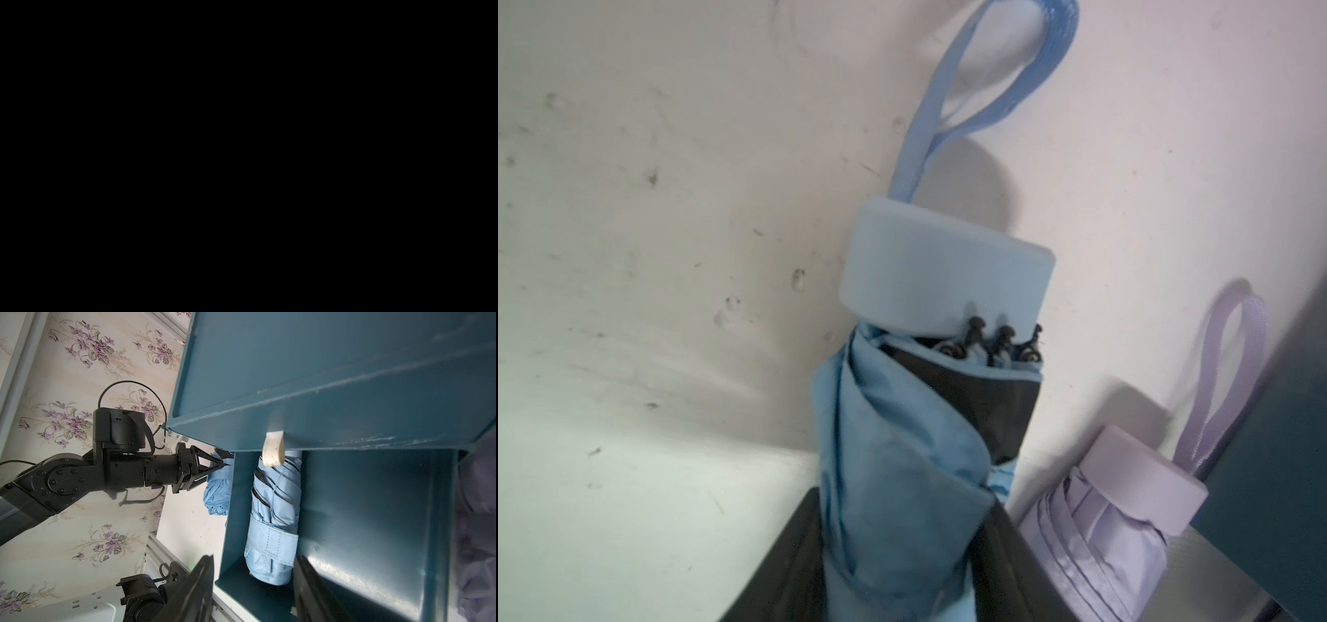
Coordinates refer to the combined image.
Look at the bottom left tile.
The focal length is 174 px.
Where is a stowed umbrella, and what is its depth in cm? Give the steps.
Location: (274, 516)
Opposite edges: (250, 513), (298, 519)
Size in pixels = sqrt((298 - 250)**2 + (519 - 513)**2) = 48 px
Physical size ~ 5.4 cm
Depth = focal length * physical size / size in pixels = 174 * 5.4 / 48 = 19.6 cm
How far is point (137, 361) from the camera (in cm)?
60.0
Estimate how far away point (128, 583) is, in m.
0.348
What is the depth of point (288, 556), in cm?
17.5
